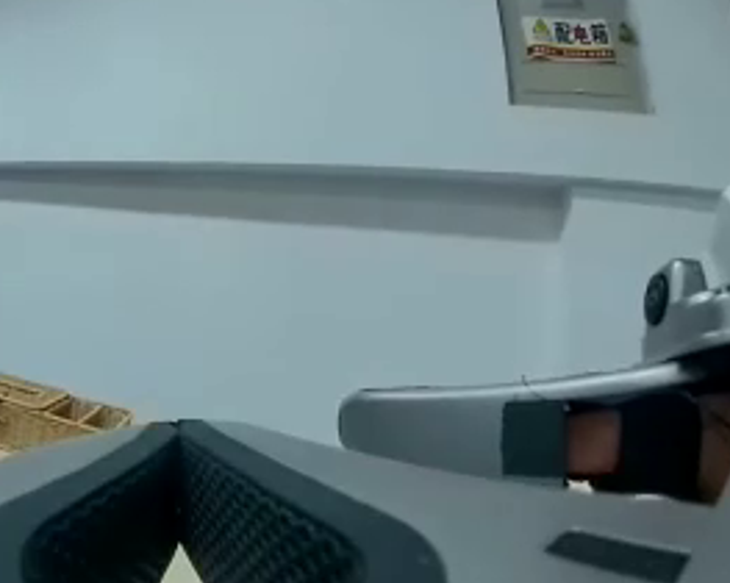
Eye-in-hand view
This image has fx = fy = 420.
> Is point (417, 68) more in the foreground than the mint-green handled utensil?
I don't see a mint-green handled utensil.
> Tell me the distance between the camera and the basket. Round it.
about 54 centimetres
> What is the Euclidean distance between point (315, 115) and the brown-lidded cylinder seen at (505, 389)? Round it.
The camera can't see the brown-lidded cylinder from here.
